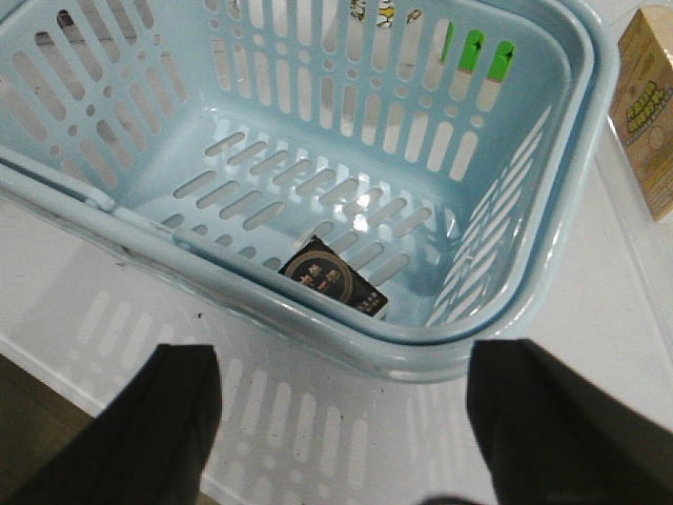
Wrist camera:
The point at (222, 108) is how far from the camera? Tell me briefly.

Looking through the camera, the point at (222, 108) is about 46.5 cm away.

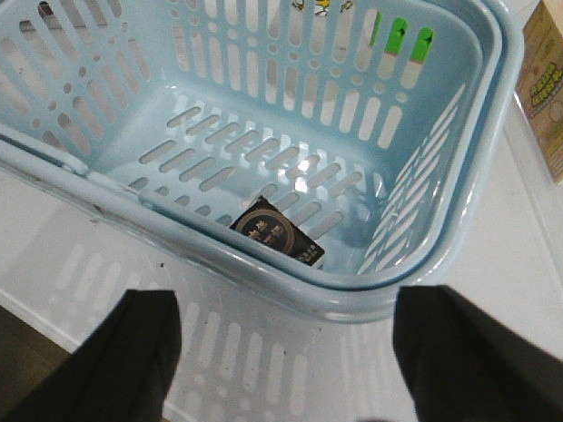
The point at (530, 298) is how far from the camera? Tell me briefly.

Looking through the camera, the point at (530, 298) is about 38.1 cm away.

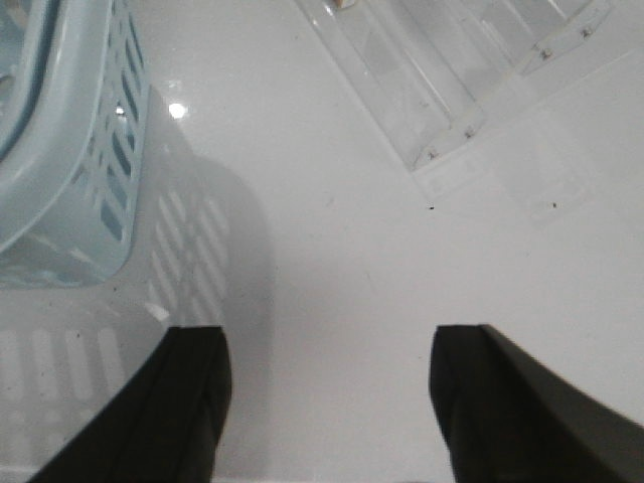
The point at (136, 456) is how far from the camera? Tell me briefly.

Looking through the camera, the point at (136, 456) is about 7.5 cm away.

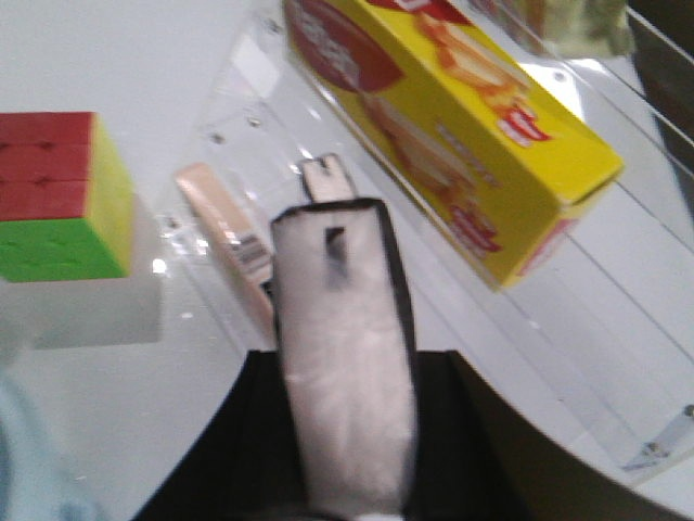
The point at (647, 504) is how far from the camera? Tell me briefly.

Looking through the camera, the point at (647, 504) is about 7.2 cm away.

